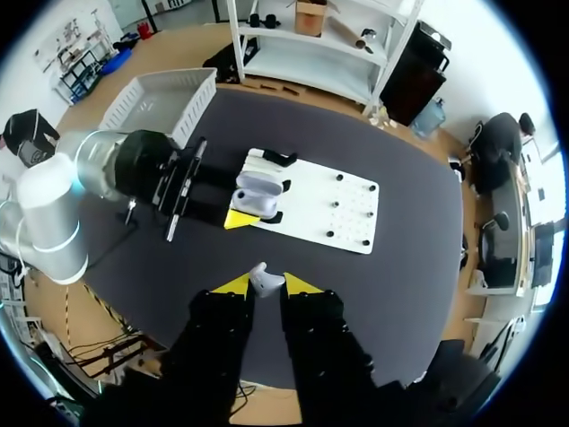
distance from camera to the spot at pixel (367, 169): 40.3 centimeters
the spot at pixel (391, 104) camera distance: 126.1 centimeters
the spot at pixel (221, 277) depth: 32.7 centimeters
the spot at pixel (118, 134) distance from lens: 32.1 centimeters
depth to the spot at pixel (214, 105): 42.1 centimeters
